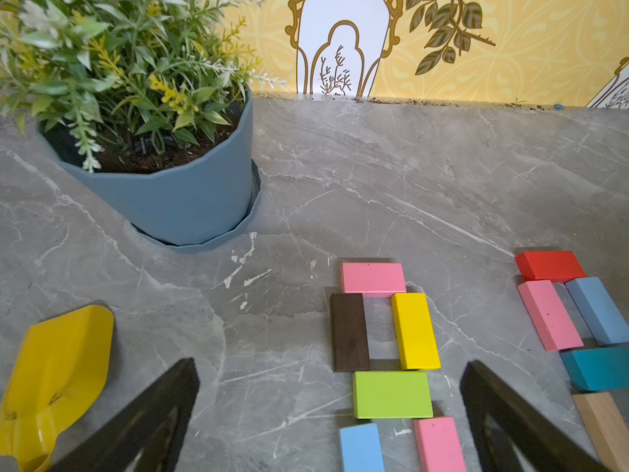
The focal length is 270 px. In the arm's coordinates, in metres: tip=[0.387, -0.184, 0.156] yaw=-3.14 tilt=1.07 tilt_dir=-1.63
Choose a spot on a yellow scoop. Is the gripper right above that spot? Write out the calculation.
Yellow scoop: pixel (61, 367)
Going straight down, the gripper lands at: (302, 398)
Offset right in the image ≈ -0.172 m
Offset up in the image ≈ 0.015 m
Image right, in the arm's axes = (cos(yaw), sin(yaw)) = (cos(-3.14), sin(-3.14)) = (-1.000, -0.002)
Image up, in the arm's axes = (-sin(yaw), cos(yaw)) = (0.002, -1.000)
Move = offset right * image right + offset up * image up = -0.172 * (-1.000, -0.002) + 0.015 * (0.002, -1.000) = (0.172, -0.015) m
New position = tip + move = (0.387, -0.184) + (0.172, -0.015) = (0.559, -0.199) m
Distance to move = sqrt(0.172^2 + (-0.015)^2) = 0.173 m
Lined up (within 0.02 m)? 0.173 >= 0.02, so no
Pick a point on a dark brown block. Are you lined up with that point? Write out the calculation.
Dark brown block: pixel (347, 312)
Going straight down, the gripper lands at: (302, 398)
Offset right in the image ≈ 0.037 m
Offset up in the image ≈ 0.061 m
Image right, in the arm's axes = (cos(yaw), sin(yaw)) = (cos(-3.14), sin(-3.14)) = (-1.000, -0.002)
Image up, in the arm's axes = (-sin(yaw), cos(yaw)) = (0.002, -1.000)
Move = offset right * image right + offset up * image up = 0.037 * (-1.000, -0.002) + 0.061 * (0.002, -1.000) = (-0.037, -0.061) m
New position = tip + move = (0.387, -0.184) + (-0.037, -0.061) = (0.350, -0.245) m
Distance to move = sqrt((-0.037)^2 + (-0.061)^2) = 0.071 m
Lined up (within 0.02 m)? 0.071 >= 0.02, so no
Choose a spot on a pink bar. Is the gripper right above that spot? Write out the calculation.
Pink bar: pixel (558, 335)
Going straight down, the gripper lands at: (302, 398)
Offset right in the image ≈ 0.238 m
Offset up in the image ≈ 0.048 m
Image right, in the arm's axes = (cos(yaw), sin(yaw)) = (cos(-3.14), sin(-3.14)) = (-1.000, -0.002)
Image up, in the arm's axes = (-sin(yaw), cos(yaw)) = (0.002, -1.000)
Move = offset right * image right + offset up * image up = 0.238 * (-1.000, -0.002) + 0.048 * (0.002, -1.000) = (-0.238, -0.048) m
New position = tip + move = (0.387, -0.184) + (-0.238, -0.048) = (0.149, -0.232) m
Distance to move = sqrt((-0.238)^2 + (-0.048)^2) = 0.243 m
Lined up (within 0.02 m)? 0.243 >= 0.02, so no
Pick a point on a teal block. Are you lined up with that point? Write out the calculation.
Teal block: pixel (602, 369)
Going straight down, the gripper lands at: (302, 398)
Offset right in the image ≈ 0.265 m
Offset up in the image ≈ 0.021 m
Image right, in the arm's axes = (cos(yaw), sin(yaw)) = (cos(-3.14), sin(-3.14)) = (-1.000, -0.002)
Image up, in the arm's axes = (-sin(yaw), cos(yaw)) = (0.002, -1.000)
Move = offset right * image right + offset up * image up = 0.265 * (-1.000, -0.002) + 0.021 * (0.002, -1.000) = (-0.265, -0.022) m
New position = tip + move = (0.387, -0.184) + (-0.265, -0.022) = (0.122, -0.206) m
Distance to move = sqrt((-0.265)^2 + (-0.022)^2) = 0.266 m
Lined up (within 0.02 m)? 0.266 >= 0.02, so no
